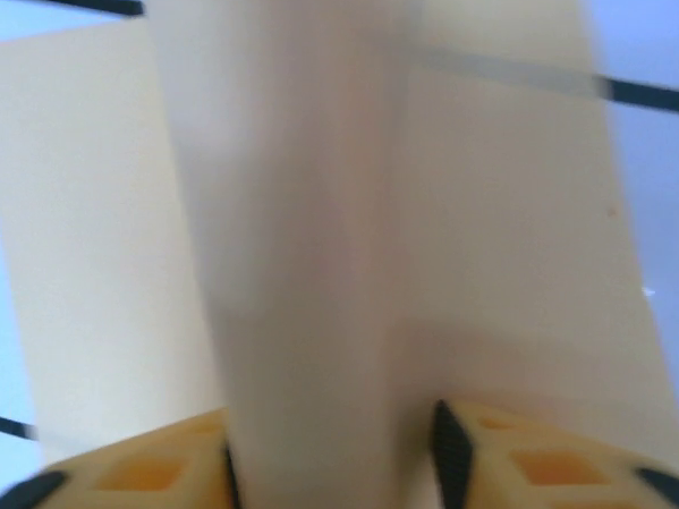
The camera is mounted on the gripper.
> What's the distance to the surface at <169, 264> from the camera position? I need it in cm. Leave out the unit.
9.8
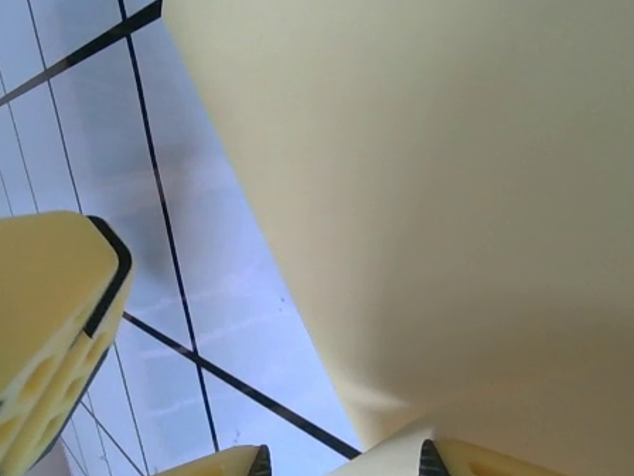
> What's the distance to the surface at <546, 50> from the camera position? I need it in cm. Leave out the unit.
6.3
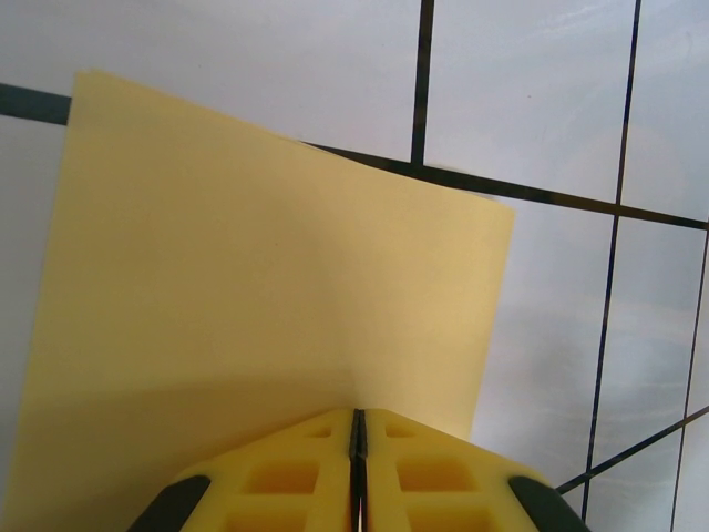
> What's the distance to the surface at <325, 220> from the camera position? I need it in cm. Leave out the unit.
8.6
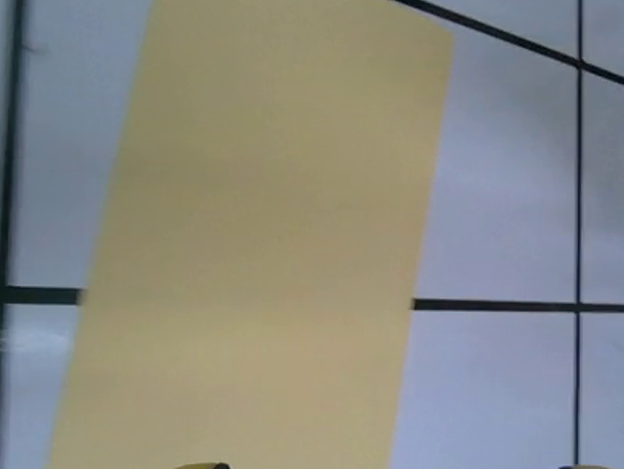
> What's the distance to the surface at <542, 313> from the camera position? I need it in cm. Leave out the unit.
23.0
